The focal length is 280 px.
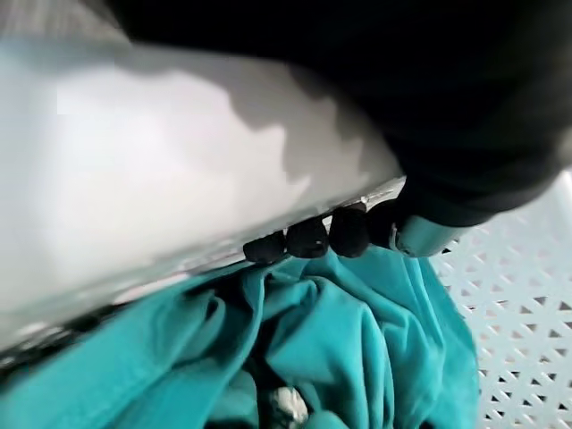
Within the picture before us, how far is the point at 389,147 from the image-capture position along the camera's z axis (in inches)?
3.20

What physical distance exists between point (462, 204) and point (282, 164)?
0.051m

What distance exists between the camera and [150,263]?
0.197 ft

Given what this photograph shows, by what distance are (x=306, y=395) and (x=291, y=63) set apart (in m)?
0.110

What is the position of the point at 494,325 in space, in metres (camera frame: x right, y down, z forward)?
(0.133, 0.063, 0.185)

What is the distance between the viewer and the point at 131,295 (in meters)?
0.087

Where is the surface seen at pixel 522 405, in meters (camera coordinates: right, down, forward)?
(0.157, 0.120, 0.190)

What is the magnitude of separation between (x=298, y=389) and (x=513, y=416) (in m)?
0.187

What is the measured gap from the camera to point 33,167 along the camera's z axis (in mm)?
45

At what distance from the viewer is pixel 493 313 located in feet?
0.602

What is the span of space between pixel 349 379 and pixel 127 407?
78 millimetres

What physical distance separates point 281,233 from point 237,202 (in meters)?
0.041

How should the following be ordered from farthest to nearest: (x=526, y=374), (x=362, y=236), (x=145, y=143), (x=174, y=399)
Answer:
1. (x=526, y=374)
2. (x=362, y=236)
3. (x=174, y=399)
4. (x=145, y=143)

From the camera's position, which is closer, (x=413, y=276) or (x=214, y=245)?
(x=214, y=245)

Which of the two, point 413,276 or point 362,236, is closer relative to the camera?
point 362,236

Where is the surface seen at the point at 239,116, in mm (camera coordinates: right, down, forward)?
(-11, -24, 60)

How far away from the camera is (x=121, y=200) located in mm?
52

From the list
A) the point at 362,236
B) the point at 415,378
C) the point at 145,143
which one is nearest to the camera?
the point at 145,143

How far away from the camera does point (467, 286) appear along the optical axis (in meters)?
0.188

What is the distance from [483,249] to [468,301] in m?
0.037

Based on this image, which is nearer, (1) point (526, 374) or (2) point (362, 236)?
(2) point (362, 236)

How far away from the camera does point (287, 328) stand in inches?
4.54

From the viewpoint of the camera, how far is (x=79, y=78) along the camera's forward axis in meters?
0.046
